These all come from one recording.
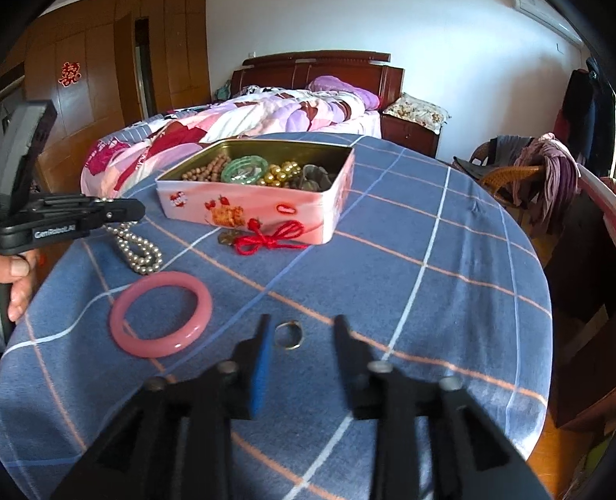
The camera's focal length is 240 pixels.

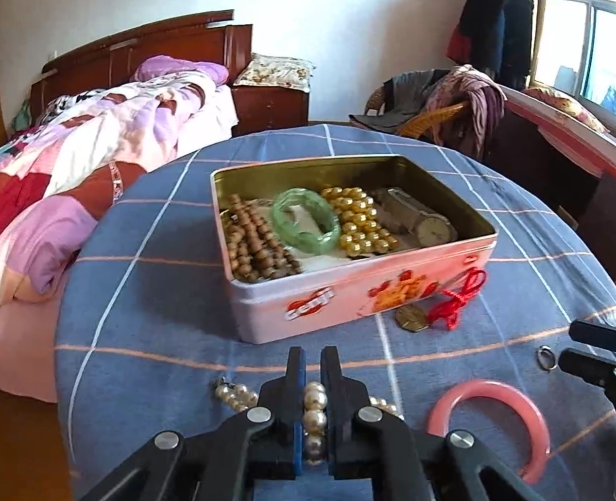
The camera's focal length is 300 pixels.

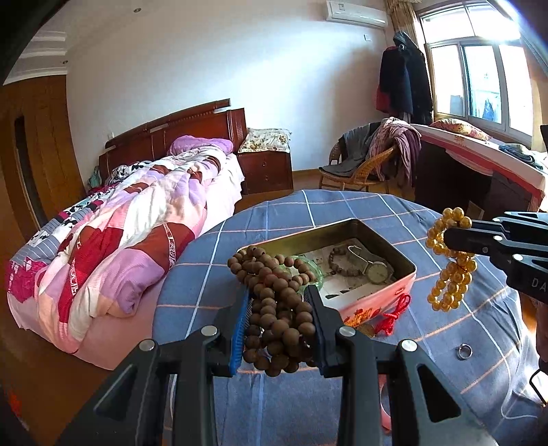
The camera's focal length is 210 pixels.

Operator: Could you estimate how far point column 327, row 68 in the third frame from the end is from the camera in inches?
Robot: Roughly 72.3 in.
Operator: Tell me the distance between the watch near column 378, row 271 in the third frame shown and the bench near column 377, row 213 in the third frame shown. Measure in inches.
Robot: Roughly 7.9 in.
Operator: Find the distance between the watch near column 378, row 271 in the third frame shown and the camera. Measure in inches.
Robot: Roughly 9.8 in.
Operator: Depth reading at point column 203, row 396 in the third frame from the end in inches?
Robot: Roughly 2.3 in.
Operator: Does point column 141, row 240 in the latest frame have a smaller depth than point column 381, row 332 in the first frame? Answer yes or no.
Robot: No.
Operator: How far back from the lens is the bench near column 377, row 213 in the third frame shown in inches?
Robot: Roughly 16.1 in.
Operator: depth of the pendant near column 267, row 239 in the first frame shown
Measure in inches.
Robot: Roughly 7.6 in.
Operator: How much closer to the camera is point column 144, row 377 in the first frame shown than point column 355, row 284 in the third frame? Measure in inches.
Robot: 6.6 in.
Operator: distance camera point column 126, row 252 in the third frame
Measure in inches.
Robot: Roughly 18.2 in.
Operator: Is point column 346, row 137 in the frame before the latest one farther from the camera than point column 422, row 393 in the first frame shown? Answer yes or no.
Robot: Yes.
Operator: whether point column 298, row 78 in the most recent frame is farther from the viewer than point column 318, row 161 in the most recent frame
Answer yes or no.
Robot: No.
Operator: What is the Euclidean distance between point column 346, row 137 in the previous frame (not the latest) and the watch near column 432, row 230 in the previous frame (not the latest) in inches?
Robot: Roughly 10.4 in.
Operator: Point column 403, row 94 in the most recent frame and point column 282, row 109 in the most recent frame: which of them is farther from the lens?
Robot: Point column 282, row 109 in the most recent frame.
